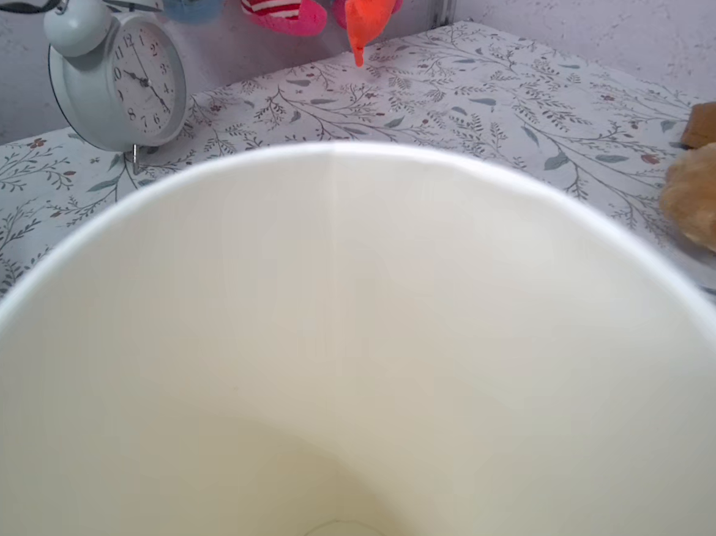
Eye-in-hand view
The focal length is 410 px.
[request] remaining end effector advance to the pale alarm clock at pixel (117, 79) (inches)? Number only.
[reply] 12.3
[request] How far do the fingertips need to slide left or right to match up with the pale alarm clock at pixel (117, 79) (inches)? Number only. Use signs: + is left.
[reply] 7.2
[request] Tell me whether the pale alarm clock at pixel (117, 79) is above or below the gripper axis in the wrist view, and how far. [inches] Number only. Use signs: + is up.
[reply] 2.6
